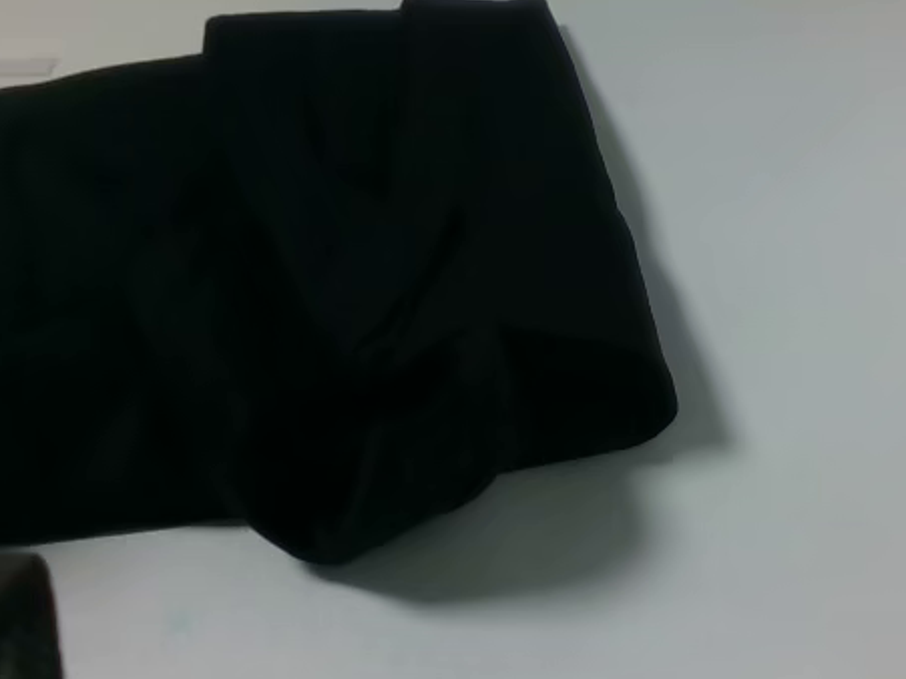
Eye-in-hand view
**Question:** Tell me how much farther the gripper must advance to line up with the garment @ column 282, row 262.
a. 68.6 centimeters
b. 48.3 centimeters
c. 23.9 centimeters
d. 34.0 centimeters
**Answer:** d

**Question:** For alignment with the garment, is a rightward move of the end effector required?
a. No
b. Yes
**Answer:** a

